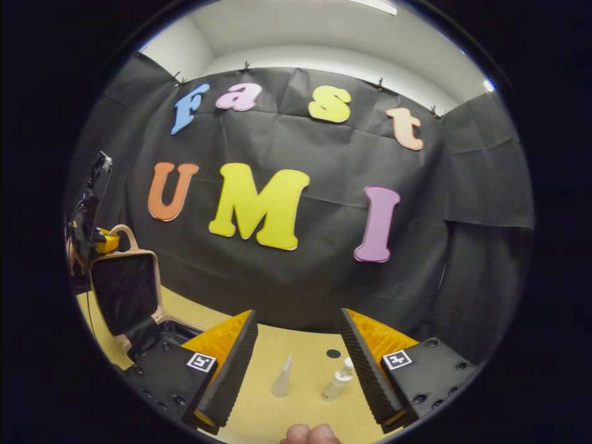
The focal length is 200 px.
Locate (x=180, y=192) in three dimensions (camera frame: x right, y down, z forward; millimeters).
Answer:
(-481, -155, 750)

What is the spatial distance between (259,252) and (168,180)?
20.95 inches

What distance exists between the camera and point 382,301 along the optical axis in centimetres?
71.6

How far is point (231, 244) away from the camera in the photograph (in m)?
0.74

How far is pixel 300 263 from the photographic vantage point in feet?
2.33

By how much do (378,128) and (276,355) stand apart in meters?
1.06

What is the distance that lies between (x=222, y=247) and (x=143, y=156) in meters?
0.62

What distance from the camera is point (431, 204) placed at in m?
0.73

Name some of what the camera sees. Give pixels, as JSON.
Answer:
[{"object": "lid", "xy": [126, 295]}, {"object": "pump bottle", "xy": [338, 381]}, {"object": "tube", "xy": [282, 377]}]

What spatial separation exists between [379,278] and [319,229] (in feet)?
1.07

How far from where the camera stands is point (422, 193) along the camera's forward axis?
2.384 ft

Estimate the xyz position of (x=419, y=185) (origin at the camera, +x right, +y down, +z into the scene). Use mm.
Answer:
(505, -182, 718)

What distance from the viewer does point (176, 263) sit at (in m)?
0.76

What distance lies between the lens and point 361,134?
0.72m

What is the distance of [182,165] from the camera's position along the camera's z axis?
29.39 inches
